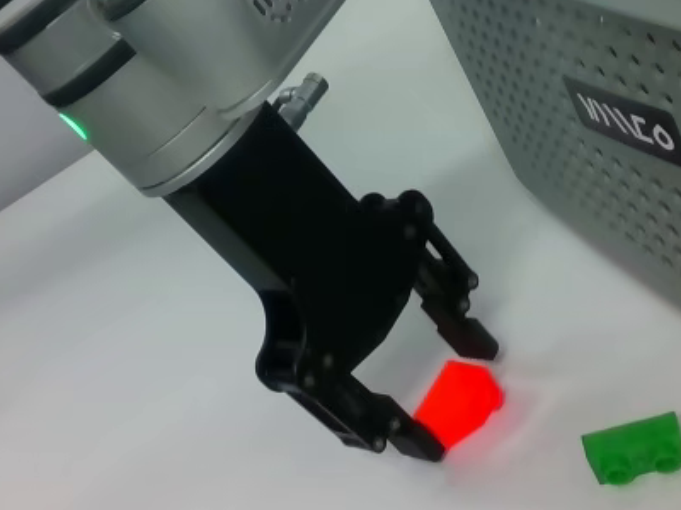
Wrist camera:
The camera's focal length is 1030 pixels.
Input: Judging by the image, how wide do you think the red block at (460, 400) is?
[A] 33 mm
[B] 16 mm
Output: A
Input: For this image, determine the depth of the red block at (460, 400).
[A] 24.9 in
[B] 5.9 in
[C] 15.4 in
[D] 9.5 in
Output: C
